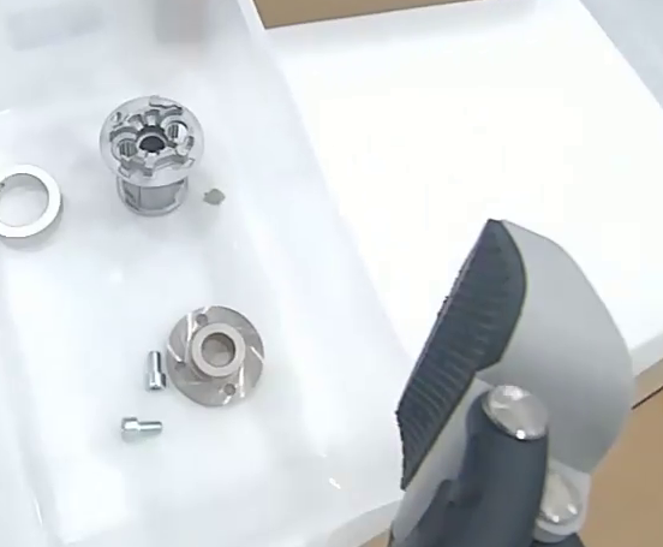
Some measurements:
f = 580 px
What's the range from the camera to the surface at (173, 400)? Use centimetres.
Around 31.6 centimetres
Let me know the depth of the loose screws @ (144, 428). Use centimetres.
Around 30.5 centimetres
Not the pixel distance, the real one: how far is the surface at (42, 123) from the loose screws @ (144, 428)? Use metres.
Around 0.199 metres
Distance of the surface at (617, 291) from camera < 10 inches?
No
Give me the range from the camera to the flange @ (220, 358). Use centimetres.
Around 32.8 centimetres
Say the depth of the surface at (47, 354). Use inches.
Around 11.9 inches
